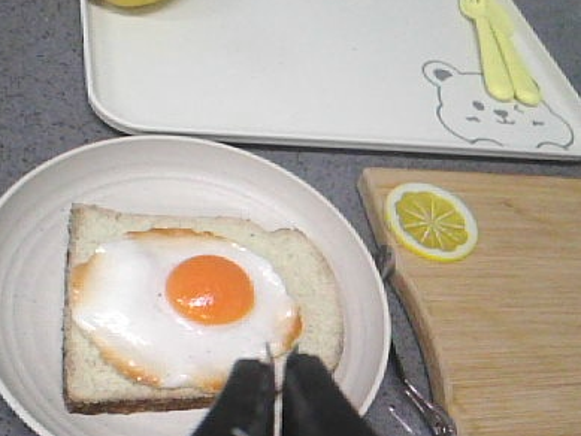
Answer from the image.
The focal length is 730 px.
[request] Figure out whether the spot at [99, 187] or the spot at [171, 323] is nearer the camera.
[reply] spot at [171, 323]
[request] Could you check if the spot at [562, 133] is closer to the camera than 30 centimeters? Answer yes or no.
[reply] No.
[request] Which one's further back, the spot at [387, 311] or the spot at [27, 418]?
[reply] spot at [387, 311]
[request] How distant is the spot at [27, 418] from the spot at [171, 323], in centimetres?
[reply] 7.5
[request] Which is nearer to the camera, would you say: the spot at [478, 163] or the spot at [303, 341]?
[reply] spot at [303, 341]
